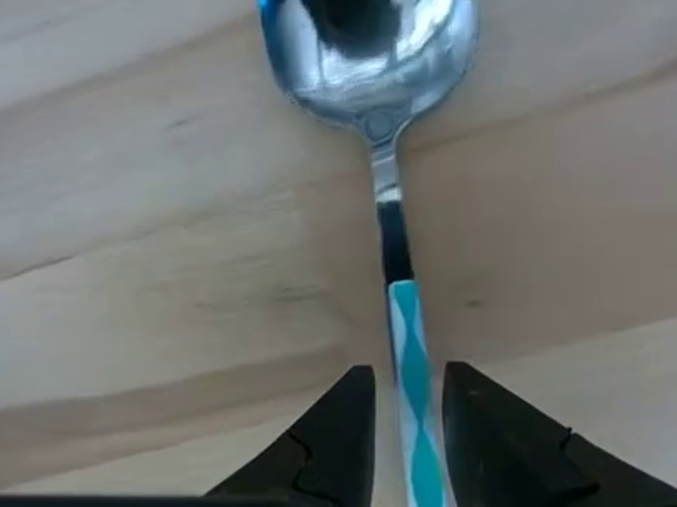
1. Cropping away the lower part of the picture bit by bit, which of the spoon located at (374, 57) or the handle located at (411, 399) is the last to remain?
the spoon
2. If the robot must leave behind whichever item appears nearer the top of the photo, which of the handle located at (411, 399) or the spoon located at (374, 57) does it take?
the handle
